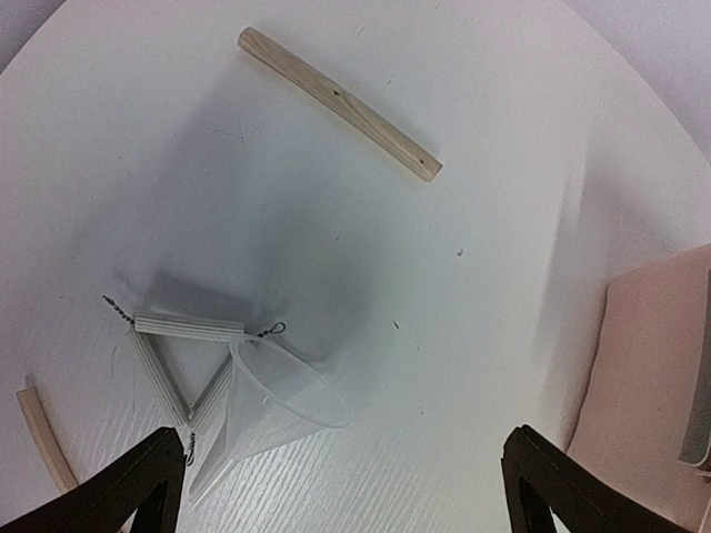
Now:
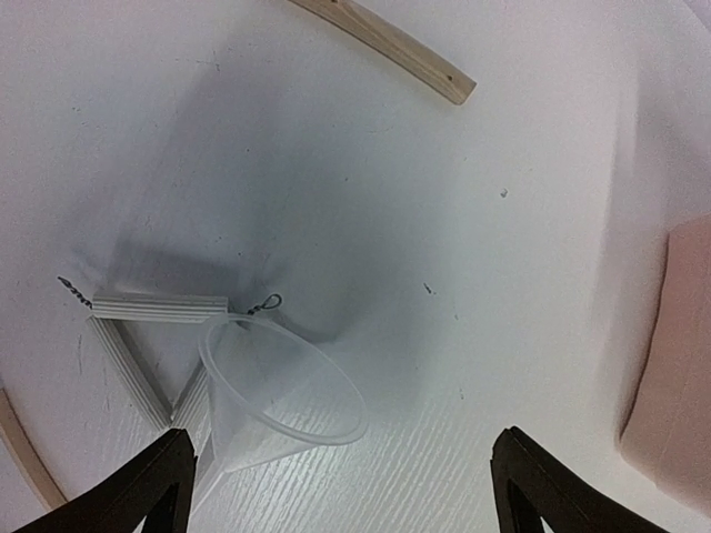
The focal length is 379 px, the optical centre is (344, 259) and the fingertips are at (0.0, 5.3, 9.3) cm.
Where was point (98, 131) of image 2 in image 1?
[141, 180]
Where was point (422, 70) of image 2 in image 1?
[400, 154]
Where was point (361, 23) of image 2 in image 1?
[355, 113]
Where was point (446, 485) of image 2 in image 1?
[409, 488]
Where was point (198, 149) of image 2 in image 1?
[223, 204]
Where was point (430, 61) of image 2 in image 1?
[407, 147]
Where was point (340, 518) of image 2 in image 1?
[321, 510]
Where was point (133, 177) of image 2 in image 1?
[170, 221]
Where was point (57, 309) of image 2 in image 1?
[96, 322]
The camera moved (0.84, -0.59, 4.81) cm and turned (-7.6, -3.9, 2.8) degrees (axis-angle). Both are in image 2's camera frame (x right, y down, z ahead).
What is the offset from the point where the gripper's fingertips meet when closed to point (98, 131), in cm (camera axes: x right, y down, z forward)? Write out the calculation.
Match in image 1: (141, 180)
Lens distortion: too large to triangulate
Depth by eye ≈ 13.9 cm
Right of the camera ≈ -11.1 cm
Down from the camera ≈ -5.8 cm
Offset = (right, down, depth) - fingertips = (-11.1, -5.8, 13.9) - (0.0, 5.3, 9.3) = (-11.1, -11.1, 4.6) cm
If I closed now, would that point be between the fingertips? no
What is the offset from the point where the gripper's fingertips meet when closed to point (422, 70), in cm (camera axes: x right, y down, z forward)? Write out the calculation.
Match in image 1: (400, 154)
Lens distortion: too large to triangulate
Depth by eye ≈ 16.1 cm
Right of the camera ≈ 3.7 cm
Down from the camera ≈ -8.9 cm
Offset = (right, down, depth) - fingertips = (3.7, -8.9, 16.1) - (0.0, 5.3, 9.3) = (3.7, -14.2, 6.8) cm
If I closed now, would that point be between the fingertips? no
